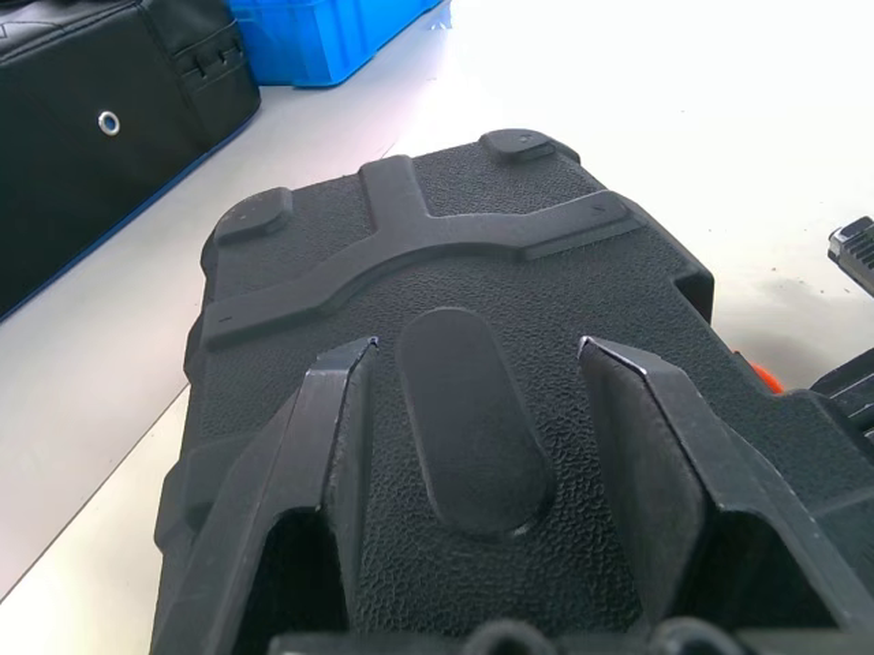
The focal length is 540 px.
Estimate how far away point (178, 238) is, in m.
0.30
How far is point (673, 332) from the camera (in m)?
0.12
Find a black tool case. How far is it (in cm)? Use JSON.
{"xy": [474, 419], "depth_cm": 11.6}
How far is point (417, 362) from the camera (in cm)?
13.2
